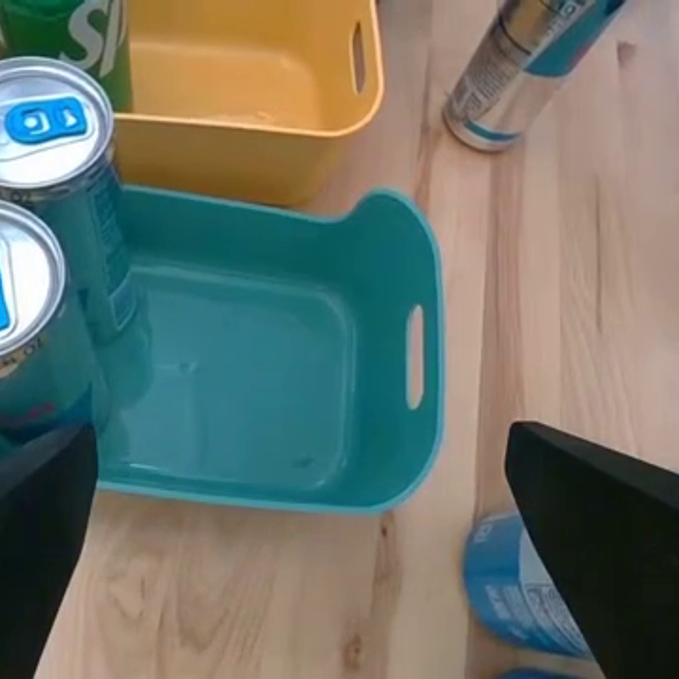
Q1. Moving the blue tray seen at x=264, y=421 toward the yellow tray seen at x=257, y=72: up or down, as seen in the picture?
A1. up

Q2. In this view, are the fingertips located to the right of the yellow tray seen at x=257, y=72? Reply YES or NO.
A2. YES

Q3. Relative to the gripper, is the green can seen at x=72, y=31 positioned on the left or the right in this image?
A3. left

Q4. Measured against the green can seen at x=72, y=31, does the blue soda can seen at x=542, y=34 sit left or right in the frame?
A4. right

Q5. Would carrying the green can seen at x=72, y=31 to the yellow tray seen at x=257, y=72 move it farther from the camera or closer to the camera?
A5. farther

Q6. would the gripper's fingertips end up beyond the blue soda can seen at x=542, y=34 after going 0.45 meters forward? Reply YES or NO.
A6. YES

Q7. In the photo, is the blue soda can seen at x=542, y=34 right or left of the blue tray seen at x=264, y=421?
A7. right

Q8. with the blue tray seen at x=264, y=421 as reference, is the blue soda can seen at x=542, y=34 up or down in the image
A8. up

